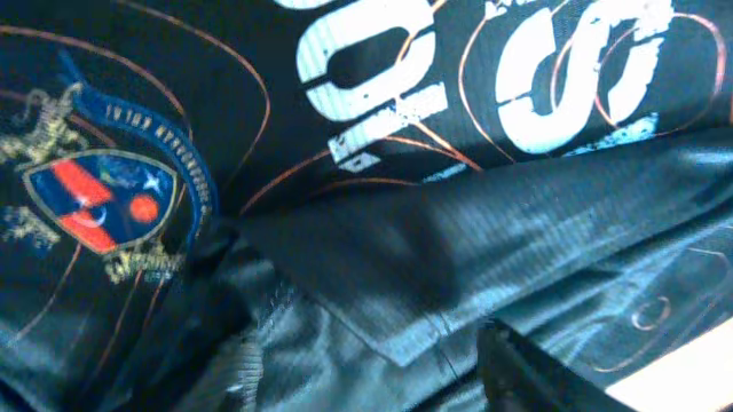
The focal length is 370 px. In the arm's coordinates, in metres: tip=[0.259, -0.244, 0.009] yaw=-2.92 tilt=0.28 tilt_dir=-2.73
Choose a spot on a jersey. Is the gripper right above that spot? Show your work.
Jersey: pixel (378, 252)
Spot straight below the gripper: (365, 339)
Gap right in the image ≈ 0.005 m
Gap up in the image ≈ 0.022 m
Image right, in the arm's axes = (cos(yaw), sin(yaw)) = (cos(-2.92), sin(-2.92)) = (-0.976, -0.220)
Image up, in the arm's axes = (-sin(yaw), cos(yaw)) = (0.220, -0.976)
Move = gap right · image right + gap up · image up = 0.005 · (-0.976, -0.220) + 0.022 · (0.220, -0.976) = (0.000, -0.023) m
Target = tip + move = (0.259, -0.244) + (0.000, -0.023) = (0.259, -0.267) m
Length of the move = √(0.000² + (-0.023)²) = 0.023 m
Lined up (within 0.02 m)? 0.023 ≥ 0.02, so no
